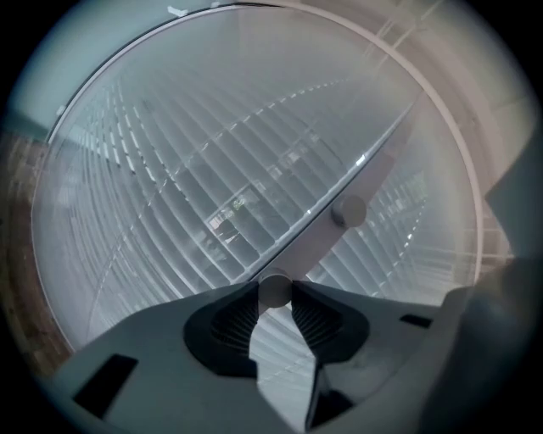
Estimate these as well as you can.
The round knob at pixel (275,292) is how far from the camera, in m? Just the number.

0.091

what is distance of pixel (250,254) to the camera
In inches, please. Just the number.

5.5

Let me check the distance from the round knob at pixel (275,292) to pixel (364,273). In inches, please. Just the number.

5.8

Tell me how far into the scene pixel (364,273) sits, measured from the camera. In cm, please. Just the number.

15.4

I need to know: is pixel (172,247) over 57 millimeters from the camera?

yes

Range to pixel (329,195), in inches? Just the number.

6.1

